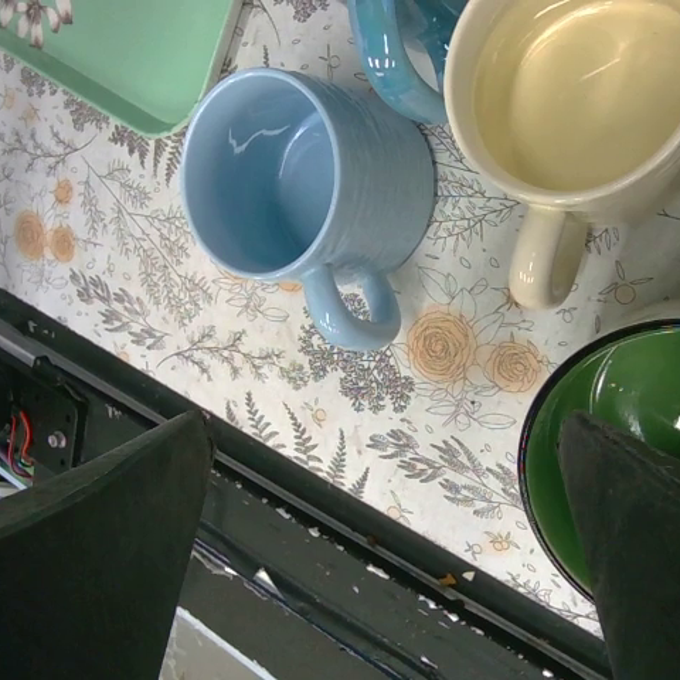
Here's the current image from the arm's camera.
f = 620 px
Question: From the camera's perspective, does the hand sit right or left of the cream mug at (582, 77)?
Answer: Left

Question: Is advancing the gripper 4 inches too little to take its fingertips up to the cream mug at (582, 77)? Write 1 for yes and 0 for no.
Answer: 1

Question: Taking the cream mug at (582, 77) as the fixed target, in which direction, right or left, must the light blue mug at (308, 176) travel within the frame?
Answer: Right

